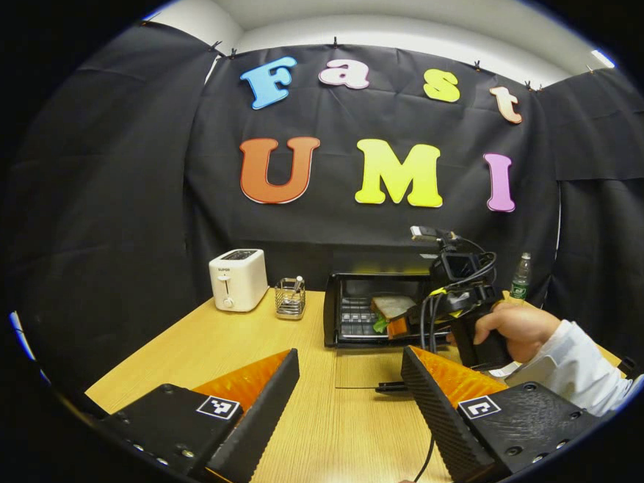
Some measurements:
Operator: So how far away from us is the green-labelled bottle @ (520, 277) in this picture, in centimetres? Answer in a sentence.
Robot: Relative to the camera, the green-labelled bottle @ (520, 277) sits at a depth of 49.7 centimetres.
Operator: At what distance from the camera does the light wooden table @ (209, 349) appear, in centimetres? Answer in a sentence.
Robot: From the lens, the light wooden table @ (209, 349) is about 41.5 centimetres away.
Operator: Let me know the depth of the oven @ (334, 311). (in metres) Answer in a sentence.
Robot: In this image, the depth of the oven @ (334, 311) is roughly 0.430 metres.
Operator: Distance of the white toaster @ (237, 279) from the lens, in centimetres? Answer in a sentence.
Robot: The distance from the camera to the white toaster @ (237, 279) is 58.1 centimetres.
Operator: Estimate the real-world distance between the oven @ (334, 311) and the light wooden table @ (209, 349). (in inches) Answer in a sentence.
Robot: The Euclidean distance from the oven @ (334, 311) to the light wooden table @ (209, 349) measures 11.6 inches.
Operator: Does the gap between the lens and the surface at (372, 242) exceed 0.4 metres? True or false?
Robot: True.
